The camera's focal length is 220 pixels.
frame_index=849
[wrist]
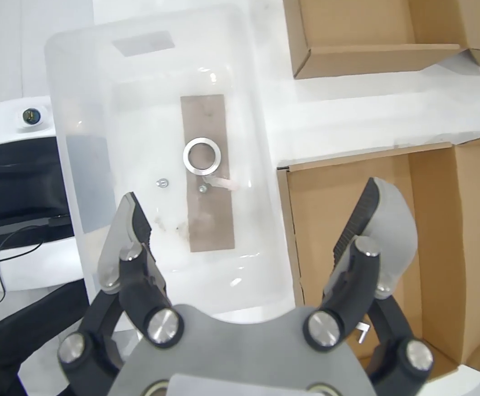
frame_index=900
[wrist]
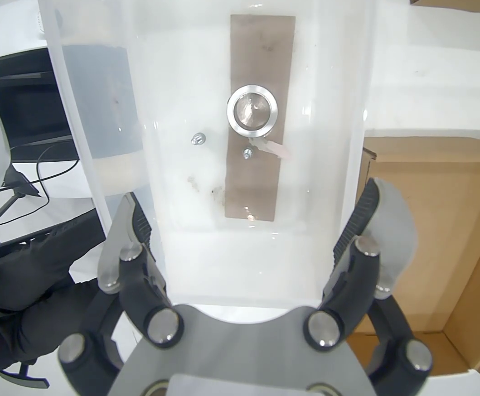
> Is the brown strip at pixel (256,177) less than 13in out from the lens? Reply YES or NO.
YES
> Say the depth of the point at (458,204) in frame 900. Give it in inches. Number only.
9.4
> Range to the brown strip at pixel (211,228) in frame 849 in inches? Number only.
12.2
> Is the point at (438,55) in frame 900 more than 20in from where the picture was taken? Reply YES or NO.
NO
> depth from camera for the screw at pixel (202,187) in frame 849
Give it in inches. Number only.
11.8
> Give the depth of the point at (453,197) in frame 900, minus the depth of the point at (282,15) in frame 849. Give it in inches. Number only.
-1.8
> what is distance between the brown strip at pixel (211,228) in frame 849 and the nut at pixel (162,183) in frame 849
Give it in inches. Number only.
3.6
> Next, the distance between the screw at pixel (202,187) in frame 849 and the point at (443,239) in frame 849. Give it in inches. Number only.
13.2
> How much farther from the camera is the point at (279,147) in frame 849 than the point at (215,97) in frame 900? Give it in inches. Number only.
3.6
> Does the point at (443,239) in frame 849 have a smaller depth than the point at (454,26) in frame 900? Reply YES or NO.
NO
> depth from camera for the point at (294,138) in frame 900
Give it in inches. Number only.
8.9
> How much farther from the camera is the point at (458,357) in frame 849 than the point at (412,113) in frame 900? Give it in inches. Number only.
3.3
